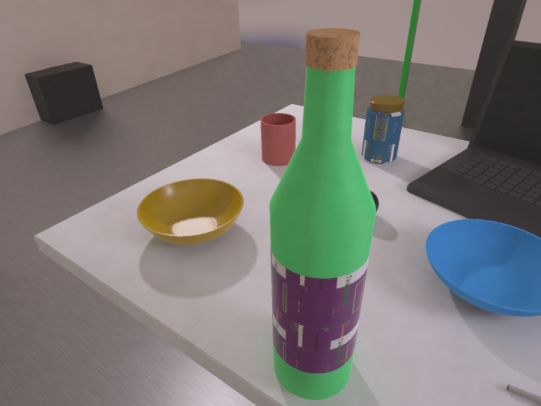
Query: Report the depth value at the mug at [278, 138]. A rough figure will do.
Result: Around 698 millimeters.
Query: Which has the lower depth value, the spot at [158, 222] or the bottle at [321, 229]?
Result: The bottle at [321, 229].
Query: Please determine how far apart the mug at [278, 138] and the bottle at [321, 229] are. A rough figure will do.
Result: Around 472 millimeters.
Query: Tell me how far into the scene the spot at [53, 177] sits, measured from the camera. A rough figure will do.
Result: Around 2362 millimeters.
